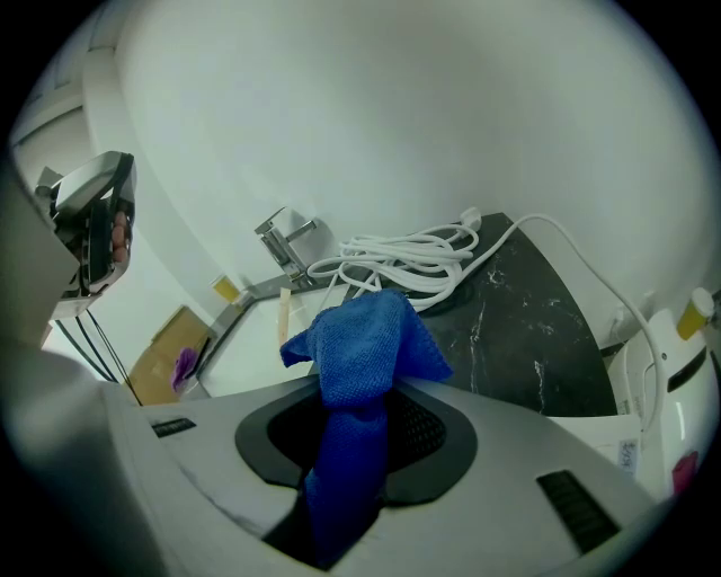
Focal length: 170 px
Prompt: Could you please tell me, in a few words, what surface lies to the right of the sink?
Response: A dark, marble-patterned countertop

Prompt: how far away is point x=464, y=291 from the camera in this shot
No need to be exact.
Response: 8 in

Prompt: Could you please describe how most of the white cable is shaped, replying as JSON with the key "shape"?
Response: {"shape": "coiled in loops"}

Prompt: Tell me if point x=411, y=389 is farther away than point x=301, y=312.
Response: No

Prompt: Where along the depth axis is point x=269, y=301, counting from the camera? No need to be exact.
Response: 20 in

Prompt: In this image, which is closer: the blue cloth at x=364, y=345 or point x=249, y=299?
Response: The blue cloth at x=364, y=345

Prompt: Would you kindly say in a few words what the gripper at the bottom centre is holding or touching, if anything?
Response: A blue cloth

